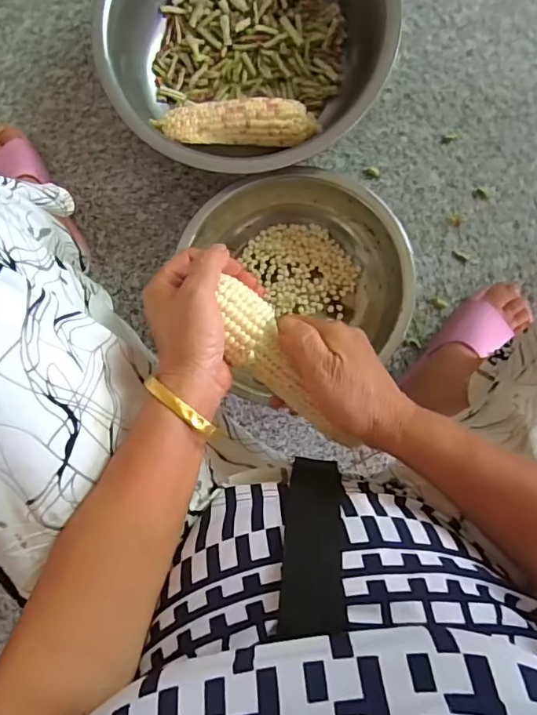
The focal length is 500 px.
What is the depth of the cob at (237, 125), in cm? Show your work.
Edges: (154, 123), (318, 122)
Actual span ~ 20.9 cm
Span in pixels = sqrt((318 - 154)**2 + (123 - 122)**2) = 164 px
Distance = focal length * actual span / span in pixels = 500 * 20.9 / 164 = 63.7 cm
